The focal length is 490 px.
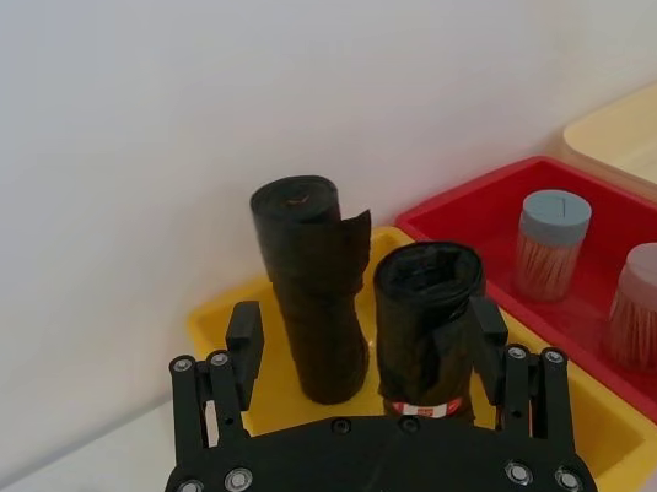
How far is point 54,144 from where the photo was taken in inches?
9.57

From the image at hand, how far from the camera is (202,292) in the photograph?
1.088 feet

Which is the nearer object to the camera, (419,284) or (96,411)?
(419,284)

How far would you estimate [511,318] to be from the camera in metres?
0.294

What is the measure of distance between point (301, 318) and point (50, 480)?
0.660 ft

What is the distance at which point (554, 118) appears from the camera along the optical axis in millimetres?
471

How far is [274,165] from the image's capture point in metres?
0.319

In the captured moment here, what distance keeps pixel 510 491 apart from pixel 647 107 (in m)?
0.570

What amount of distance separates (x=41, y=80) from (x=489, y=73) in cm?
32.2

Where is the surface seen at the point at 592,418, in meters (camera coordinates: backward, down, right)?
(-0.248, 0.093, 0.142)

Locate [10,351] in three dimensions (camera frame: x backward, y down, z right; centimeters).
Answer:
(-28.3, 6.1, -18.3)

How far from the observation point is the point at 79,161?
25.3 cm

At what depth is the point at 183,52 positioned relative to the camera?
258 mm

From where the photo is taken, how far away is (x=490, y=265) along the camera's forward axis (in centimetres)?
43.6

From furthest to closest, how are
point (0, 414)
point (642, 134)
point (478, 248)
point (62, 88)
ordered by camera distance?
point (642, 134)
point (478, 248)
point (0, 414)
point (62, 88)

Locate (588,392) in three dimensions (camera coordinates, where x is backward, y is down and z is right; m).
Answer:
(-0.248, 0.078, 0.139)

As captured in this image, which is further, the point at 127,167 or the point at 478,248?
the point at 478,248

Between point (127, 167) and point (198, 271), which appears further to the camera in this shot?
point (198, 271)

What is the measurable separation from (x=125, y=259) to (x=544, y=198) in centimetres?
30.3

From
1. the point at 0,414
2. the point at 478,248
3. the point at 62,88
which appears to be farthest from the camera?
the point at 478,248

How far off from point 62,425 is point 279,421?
0.474 ft

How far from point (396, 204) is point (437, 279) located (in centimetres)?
20.5

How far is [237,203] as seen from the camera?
0.314 meters
